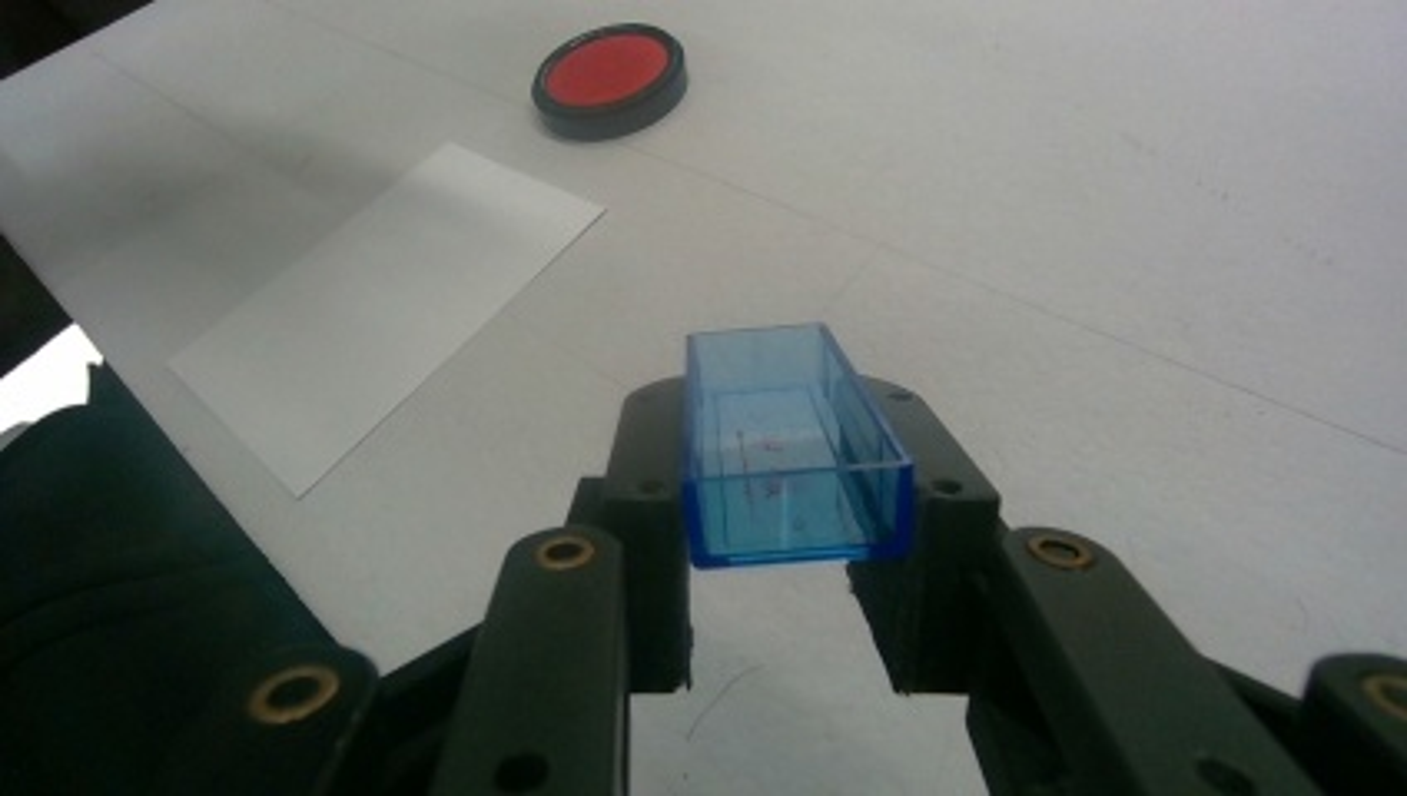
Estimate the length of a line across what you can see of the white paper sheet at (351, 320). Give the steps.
True size ≈ 14.6 cm
Edge pixels: (235, 430), (510, 170)
Size in the image = sqrt((510 - 235)^2 + (430 - 170)^2) = 378 px
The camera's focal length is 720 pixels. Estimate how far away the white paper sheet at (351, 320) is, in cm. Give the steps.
Depth = focal length * true size / size in the image = 720 * 14.6 / 378 = 27.8 cm
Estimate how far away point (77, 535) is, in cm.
23.3
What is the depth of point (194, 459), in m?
0.246
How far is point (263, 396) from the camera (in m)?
0.258
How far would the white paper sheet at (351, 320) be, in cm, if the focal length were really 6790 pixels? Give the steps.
Depth = focal length * true size / size in the image = 6790 * 14.6 / 378 = 262.3 cm
